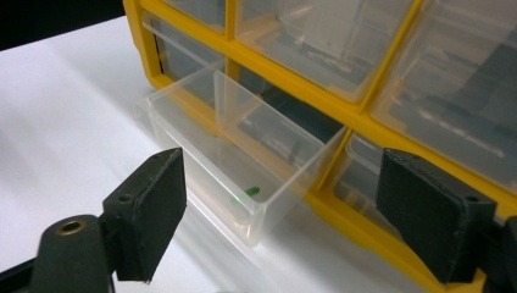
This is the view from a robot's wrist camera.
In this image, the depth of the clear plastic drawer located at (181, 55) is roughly 0.279 m.
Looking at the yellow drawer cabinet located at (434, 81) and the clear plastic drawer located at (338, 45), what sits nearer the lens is the yellow drawer cabinet.
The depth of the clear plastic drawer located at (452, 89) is 0.135 m.
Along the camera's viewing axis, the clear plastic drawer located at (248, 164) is 0.286 m out.
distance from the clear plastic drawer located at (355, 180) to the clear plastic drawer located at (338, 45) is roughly 0.108 m
